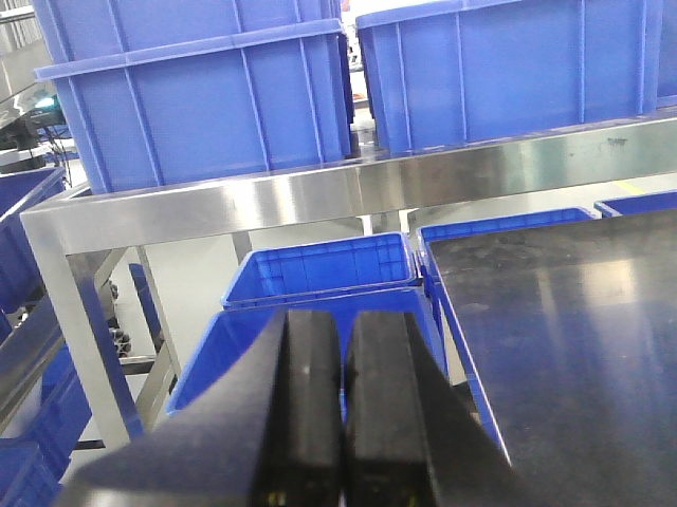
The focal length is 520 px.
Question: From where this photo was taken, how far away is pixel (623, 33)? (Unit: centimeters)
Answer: 58.9 centimeters

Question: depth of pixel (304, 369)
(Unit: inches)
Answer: 3.9 inches

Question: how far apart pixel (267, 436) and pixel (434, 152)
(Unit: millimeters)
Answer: 526 millimeters

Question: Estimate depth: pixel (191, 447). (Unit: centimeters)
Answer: 6.7 centimeters

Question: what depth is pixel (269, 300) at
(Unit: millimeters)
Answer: 1106 millimeters

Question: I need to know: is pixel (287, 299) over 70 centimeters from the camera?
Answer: yep

